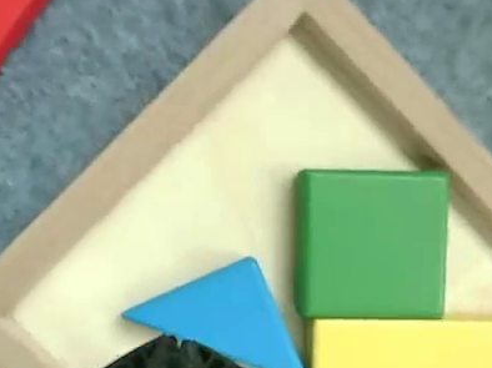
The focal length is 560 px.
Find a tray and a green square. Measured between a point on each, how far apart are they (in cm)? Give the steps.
Tray: at (130, 154), depth ≈ 13.1 cm
Green square: at (372, 246), depth ≈ 13.4 cm
Gap in the image plane ≈ 6.1 cm
Depth gap = 13.4 - 13.1 = 0.3 cm
Distance = √(gap in the image plane² + depth gap²) = √(6.1² + 0.3²) = 6.1 cm
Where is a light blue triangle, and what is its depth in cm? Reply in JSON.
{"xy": [224, 314], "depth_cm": 13.5}
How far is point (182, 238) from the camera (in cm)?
13.9
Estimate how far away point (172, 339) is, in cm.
11.6
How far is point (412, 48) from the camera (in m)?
0.142
